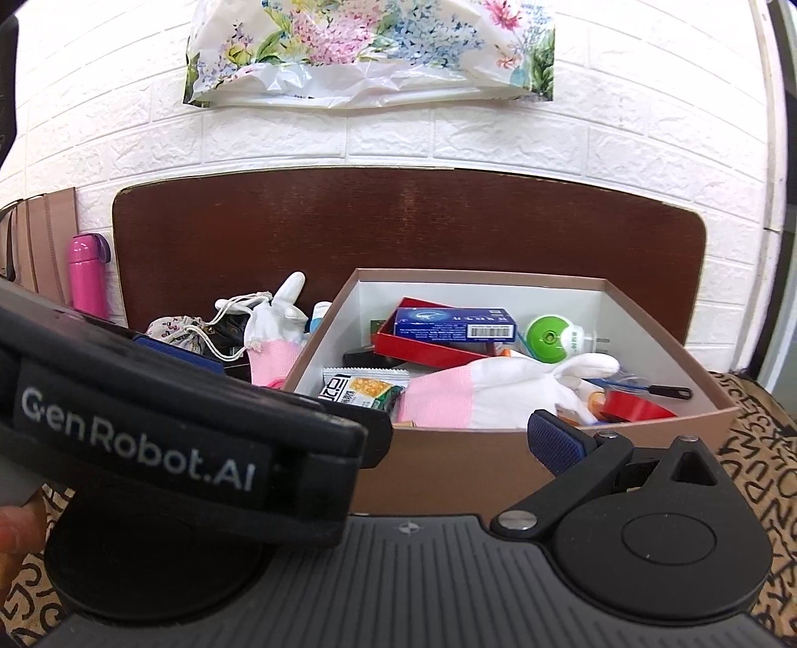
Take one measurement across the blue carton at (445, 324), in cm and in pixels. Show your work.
Actual span ≈ 10.8 cm
Edges: (395, 324), (515, 325)
Span in pixels = √((515 - 395)² + (325 - 324)²) = 120 px
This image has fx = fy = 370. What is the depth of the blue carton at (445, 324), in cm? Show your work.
Distance = focal length × actual span / span in pixels = 370 × 10.8 / 120 = 33.3 cm
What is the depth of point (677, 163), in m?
0.39
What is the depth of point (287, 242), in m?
0.42
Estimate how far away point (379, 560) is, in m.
0.05
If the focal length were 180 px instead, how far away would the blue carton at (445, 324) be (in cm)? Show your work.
Distance = focal length × actual span / span in pixels = 180 × 10.8 / 120 = 16.2 cm
